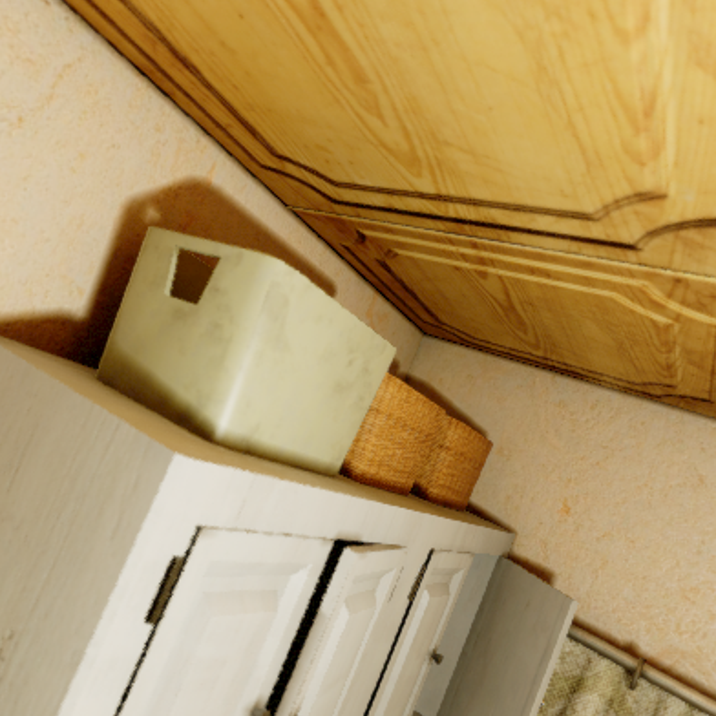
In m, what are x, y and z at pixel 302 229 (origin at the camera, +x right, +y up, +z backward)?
(-0.13, 0.29, -1.28)

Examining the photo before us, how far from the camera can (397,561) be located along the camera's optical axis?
3.12ft

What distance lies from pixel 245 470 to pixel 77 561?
7.0 inches

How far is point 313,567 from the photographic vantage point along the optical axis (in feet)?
2.43

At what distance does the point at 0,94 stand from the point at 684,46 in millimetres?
756

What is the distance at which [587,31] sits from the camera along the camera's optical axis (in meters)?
0.49

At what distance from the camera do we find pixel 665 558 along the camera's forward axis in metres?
1.49

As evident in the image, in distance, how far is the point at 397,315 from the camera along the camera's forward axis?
5.73 feet

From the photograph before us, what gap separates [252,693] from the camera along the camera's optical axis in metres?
0.72

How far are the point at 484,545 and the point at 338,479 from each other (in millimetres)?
600

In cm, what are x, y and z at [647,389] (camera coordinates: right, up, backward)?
(69, -7, -152)

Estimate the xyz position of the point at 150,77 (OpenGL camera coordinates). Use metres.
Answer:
(-0.32, 0.44, -0.86)

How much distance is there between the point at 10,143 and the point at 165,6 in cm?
28

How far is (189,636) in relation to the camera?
1.93 ft

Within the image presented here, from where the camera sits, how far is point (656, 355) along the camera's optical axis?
1.23m

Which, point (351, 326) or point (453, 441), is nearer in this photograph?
point (351, 326)

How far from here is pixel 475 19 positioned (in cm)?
52

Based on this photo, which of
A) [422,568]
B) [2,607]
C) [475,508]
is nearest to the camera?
[2,607]

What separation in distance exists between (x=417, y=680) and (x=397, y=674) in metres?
0.16

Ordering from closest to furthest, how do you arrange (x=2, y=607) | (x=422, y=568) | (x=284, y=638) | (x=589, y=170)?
(x=2, y=607)
(x=589, y=170)
(x=284, y=638)
(x=422, y=568)

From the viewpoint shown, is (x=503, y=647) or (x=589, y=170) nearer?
(x=589, y=170)

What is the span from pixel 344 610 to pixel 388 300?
1013 millimetres

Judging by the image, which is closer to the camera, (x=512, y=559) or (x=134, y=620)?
(x=134, y=620)
